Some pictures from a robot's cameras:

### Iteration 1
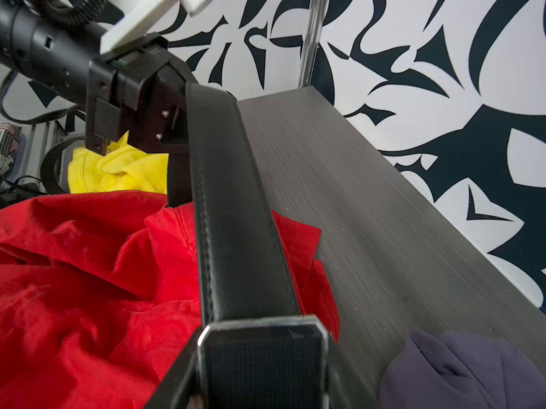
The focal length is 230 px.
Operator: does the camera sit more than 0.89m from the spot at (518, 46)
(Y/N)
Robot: N
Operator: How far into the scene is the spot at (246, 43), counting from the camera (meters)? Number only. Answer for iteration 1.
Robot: 0.622
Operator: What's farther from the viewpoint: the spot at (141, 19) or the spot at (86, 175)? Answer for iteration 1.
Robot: spot at (86, 175)

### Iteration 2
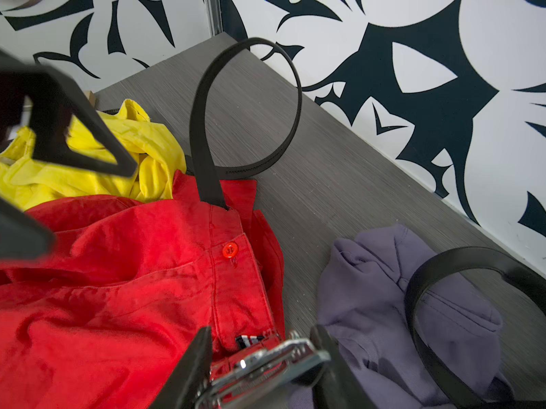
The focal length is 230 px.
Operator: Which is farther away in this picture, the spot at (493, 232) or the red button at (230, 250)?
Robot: spot at (493, 232)
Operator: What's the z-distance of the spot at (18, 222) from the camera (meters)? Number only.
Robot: 0.094
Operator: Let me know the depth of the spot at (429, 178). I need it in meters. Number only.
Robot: 0.485
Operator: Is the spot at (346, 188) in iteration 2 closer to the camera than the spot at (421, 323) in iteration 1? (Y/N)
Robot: N

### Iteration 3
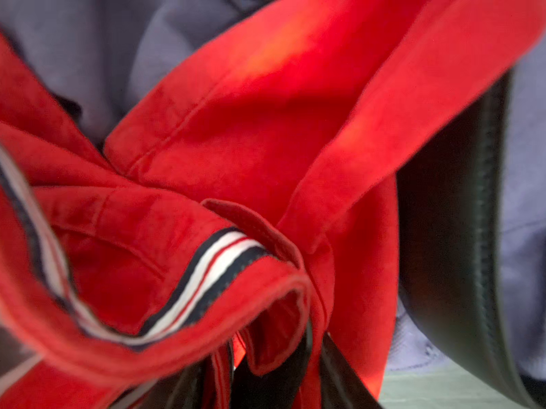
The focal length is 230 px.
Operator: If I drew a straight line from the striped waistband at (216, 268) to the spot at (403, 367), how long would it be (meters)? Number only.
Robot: 0.149
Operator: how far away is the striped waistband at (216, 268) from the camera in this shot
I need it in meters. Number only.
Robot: 0.078
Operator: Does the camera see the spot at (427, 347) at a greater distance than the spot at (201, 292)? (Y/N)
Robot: Y
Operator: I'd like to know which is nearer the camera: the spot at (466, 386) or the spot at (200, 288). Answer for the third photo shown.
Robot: spot at (200, 288)
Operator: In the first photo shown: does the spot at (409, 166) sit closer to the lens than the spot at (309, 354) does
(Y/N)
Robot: N
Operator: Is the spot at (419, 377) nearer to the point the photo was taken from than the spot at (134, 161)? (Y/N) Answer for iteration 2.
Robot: N
